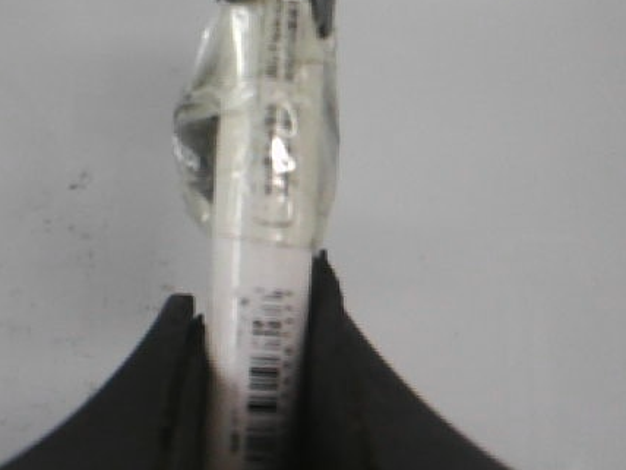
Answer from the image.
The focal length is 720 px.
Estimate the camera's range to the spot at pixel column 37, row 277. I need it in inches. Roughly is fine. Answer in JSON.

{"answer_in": 8}

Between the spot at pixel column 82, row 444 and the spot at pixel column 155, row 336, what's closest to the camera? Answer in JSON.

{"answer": "spot at pixel column 82, row 444"}

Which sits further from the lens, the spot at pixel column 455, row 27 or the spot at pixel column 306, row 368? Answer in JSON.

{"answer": "spot at pixel column 455, row 27"}

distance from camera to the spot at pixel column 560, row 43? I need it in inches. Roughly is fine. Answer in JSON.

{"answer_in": 8}

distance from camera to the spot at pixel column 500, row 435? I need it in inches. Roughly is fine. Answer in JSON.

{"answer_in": 9}

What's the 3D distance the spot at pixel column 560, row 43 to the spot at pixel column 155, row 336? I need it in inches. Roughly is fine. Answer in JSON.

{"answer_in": 6}

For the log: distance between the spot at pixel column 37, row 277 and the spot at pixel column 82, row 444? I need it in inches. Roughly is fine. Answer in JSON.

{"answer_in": 6}

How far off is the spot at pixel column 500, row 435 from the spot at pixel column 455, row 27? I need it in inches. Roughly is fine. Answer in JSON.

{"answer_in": 5}

